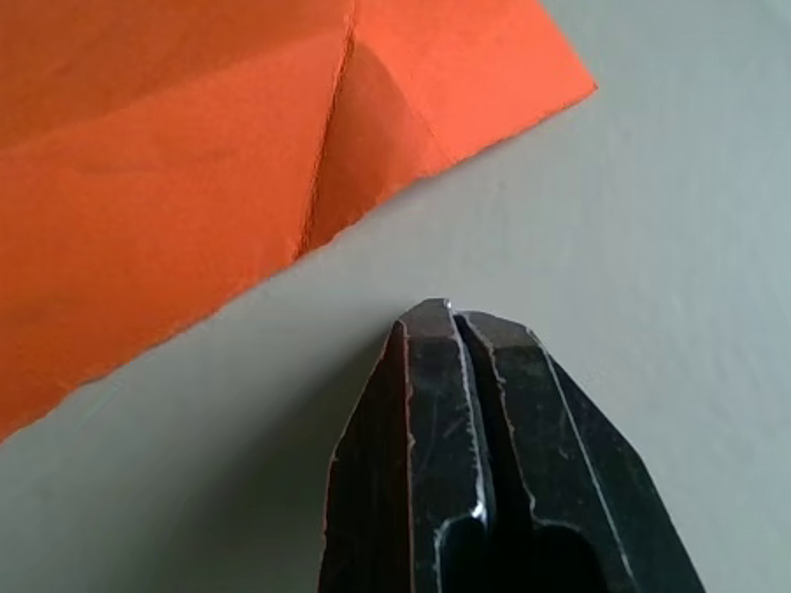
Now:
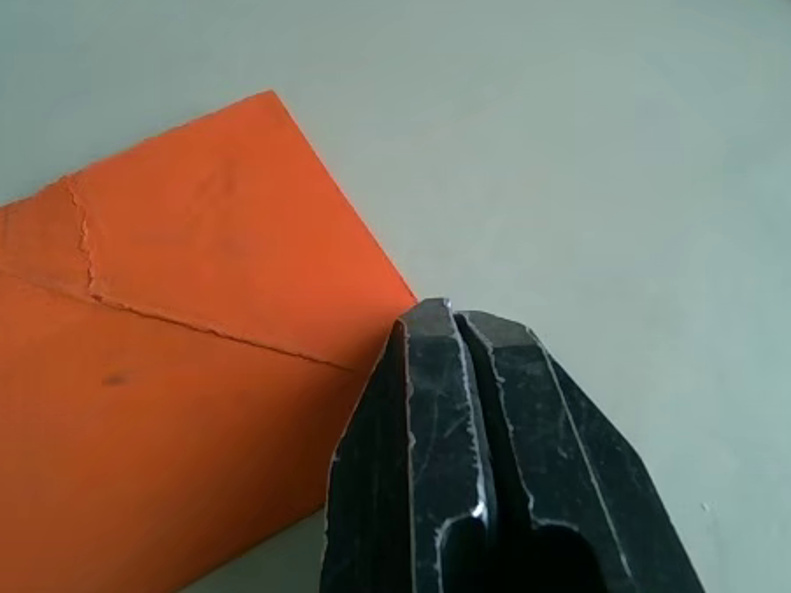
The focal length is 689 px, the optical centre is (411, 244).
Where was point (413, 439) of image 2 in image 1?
on the gripper
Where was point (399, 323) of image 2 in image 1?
on the gripper
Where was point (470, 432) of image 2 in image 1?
on the gripper
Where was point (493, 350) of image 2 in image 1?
on the gripper
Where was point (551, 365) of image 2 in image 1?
on the gripper
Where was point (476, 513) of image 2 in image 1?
on the gripper
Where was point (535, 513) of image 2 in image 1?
on the gripper
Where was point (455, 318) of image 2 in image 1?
on the gripper
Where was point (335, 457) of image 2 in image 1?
on the gripper
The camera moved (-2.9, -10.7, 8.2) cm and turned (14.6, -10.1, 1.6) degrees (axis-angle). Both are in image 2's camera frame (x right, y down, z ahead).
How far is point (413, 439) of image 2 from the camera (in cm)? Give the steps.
Match in image 1: it moves with the camera, so can't triangulate
Depth ≈ 6.4 cm
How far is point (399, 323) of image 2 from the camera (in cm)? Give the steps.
Match in image 1: it moves with the camera, so can't triangulate
Depth ≈ 8.8 cm
